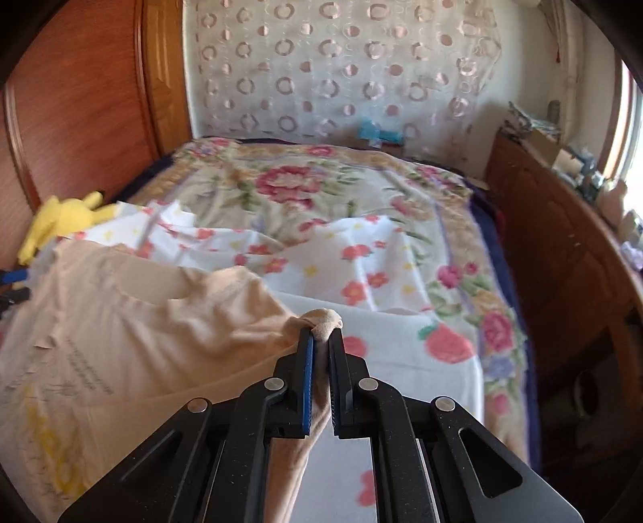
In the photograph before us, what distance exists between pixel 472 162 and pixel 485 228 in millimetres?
1126

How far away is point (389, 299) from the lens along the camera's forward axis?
41.8 cm

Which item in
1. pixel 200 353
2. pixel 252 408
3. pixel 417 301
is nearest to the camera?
pixel 252 408

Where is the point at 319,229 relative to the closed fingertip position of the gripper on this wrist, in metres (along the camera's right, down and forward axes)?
(-0.002, -0.118, 0.323)

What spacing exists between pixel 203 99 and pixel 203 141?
906mm

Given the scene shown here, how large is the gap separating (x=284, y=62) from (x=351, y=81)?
0.477m

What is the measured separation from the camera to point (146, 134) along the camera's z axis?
832 mm

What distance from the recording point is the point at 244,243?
0.554m

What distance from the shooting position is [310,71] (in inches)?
48.98

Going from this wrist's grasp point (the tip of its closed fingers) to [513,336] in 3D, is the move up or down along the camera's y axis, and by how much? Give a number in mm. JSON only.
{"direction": "down", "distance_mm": 100}

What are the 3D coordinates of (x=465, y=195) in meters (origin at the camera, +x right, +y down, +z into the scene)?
(0.564, -0.307, 0.812)

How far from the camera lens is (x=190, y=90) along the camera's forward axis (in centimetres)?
138.1

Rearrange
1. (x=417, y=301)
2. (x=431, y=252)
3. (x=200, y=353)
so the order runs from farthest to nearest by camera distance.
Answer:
(x=431, y=252), (x=417, y=301), (x=200, y=353)

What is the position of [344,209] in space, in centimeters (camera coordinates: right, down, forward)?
(7.1, -18.4, 69.0)

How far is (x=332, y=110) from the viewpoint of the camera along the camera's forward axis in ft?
4.702

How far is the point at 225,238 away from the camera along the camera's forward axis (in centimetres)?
54.7

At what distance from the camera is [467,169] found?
57.90 inches

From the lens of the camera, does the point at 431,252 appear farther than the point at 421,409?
Yes

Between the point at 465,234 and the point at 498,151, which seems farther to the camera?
the point at 498,151

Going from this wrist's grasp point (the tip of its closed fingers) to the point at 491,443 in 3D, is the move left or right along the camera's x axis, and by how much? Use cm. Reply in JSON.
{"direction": "right", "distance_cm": 4.6}

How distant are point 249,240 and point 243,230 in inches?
1.79

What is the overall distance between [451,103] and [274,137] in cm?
128.9

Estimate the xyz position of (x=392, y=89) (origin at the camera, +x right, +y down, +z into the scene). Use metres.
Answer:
(0.471, -1.205, 1.241)

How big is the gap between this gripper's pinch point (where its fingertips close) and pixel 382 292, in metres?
0.325

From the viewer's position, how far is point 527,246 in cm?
96.8

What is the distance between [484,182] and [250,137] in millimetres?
1798

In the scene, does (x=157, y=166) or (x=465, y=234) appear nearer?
(x=465, y=234)
